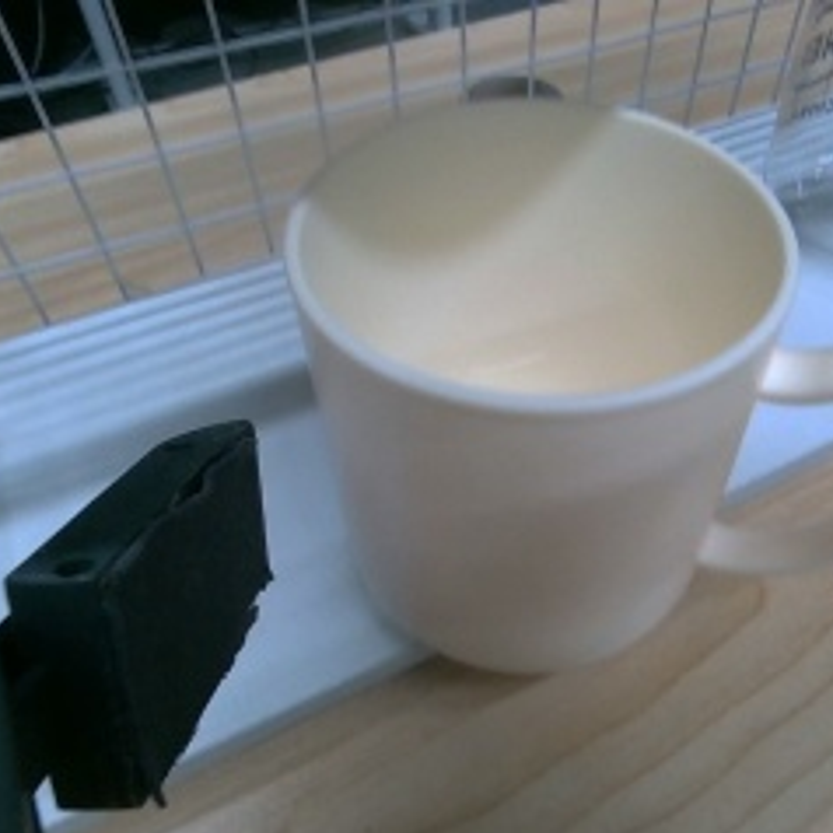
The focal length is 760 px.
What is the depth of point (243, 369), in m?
0.232
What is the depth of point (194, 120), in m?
0.352
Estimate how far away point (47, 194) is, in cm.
31.7
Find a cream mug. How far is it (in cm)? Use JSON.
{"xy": [544, 253], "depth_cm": 17.3}
